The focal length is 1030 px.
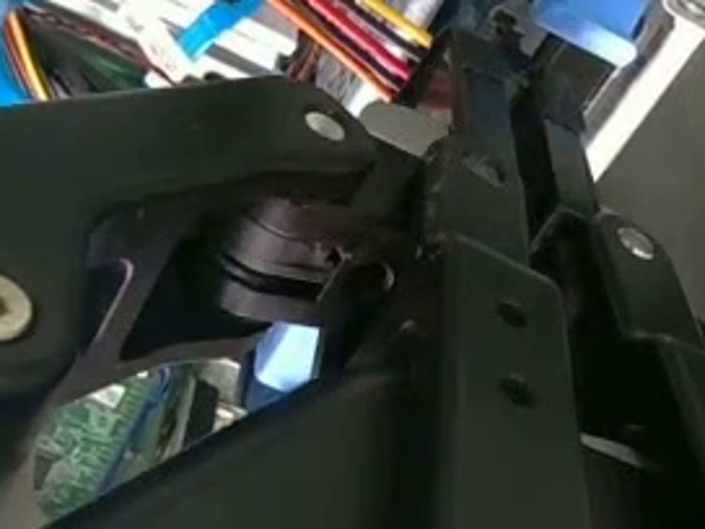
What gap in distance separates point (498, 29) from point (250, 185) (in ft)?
0.248

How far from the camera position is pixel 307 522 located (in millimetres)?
73

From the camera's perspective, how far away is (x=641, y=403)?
102 mm

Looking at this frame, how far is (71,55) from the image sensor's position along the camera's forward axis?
27.3cm

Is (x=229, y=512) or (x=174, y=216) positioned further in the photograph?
(x=174, y=216)

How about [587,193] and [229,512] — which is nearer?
[229,512]

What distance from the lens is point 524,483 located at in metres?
0.073

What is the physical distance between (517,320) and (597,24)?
0.074m

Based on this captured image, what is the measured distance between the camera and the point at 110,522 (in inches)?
2.64

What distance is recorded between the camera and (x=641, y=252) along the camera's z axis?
4.86 inches

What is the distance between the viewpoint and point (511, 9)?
0.515 feet

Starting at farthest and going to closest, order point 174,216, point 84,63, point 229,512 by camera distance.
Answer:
point 84,63
point 174,216
point 229,512

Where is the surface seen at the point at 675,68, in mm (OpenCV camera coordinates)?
(53, -32, 163)

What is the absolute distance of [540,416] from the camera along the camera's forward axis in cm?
8.1

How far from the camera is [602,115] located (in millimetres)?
170

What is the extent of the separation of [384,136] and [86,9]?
0.188 m

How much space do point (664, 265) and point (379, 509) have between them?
6.2cm

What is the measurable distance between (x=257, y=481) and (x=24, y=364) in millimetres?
18

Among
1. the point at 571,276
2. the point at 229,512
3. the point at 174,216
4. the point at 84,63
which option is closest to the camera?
the point at 229,512

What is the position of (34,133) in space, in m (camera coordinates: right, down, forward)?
(-0.027, -0.011, 0.089)

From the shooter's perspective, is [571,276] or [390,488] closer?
[390,488]

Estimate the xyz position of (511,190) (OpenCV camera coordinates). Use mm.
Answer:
(18, -9, 117)

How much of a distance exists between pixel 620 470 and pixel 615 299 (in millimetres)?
26
